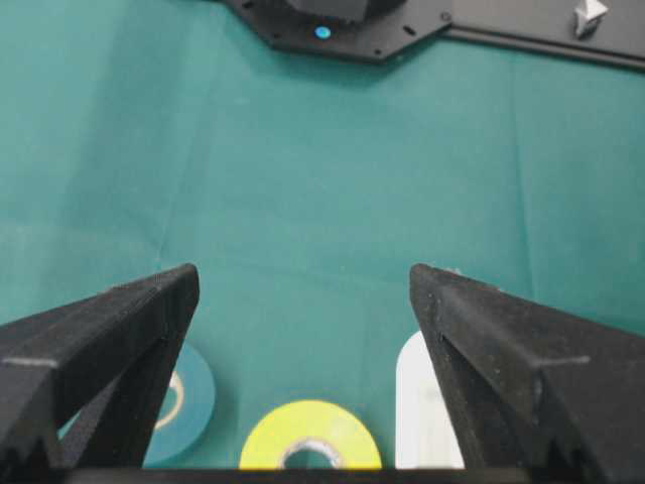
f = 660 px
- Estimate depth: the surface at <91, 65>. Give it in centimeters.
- 46.5 cm
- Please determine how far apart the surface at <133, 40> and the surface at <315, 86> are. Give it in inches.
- 5.5 in
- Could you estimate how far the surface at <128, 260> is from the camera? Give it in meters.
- 0.393 m
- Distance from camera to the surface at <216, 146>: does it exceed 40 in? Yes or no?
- no
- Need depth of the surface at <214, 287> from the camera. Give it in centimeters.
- 39.2 cm
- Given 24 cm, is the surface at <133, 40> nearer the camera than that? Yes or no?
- no
